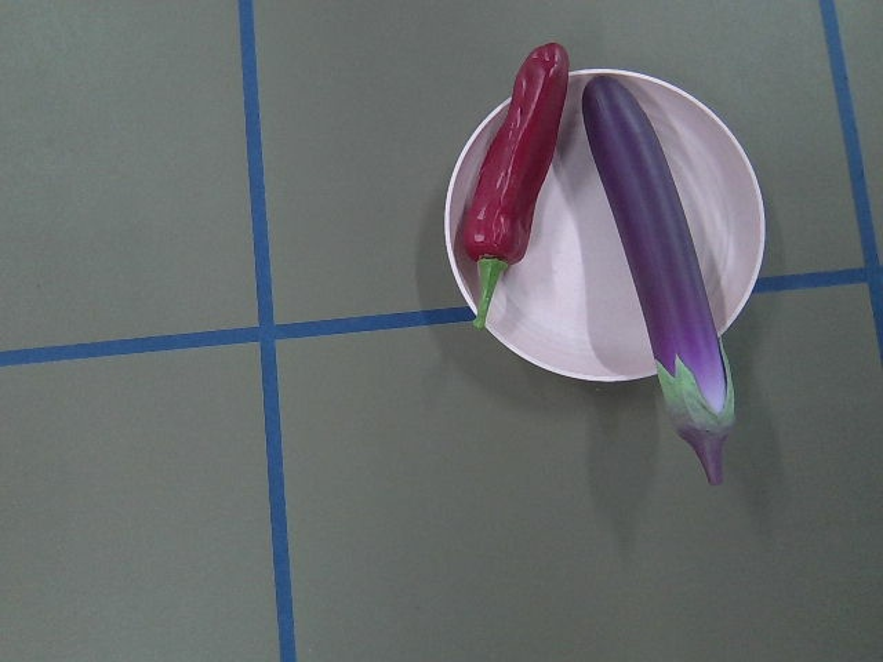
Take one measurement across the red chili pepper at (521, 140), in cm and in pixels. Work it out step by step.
Physical size ≈ 14.8 cm
Opposite edges: (481, 279), (550, 44)
Apparent size = √((550 − 481)² + (279 − 44)²) = 245 px
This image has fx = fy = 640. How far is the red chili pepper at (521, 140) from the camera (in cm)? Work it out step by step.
Distance = focal length × physical size / apparent size = 640 × 14.8 / 245 = 38.7 cm
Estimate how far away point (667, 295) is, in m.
0.366
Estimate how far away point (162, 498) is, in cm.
41.3
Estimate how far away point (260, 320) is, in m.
0.423
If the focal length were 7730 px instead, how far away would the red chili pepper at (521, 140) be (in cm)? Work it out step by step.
Distance = focal length × physical size / apparent size = 7730 × 14.8 / 245 = 467.0 cm
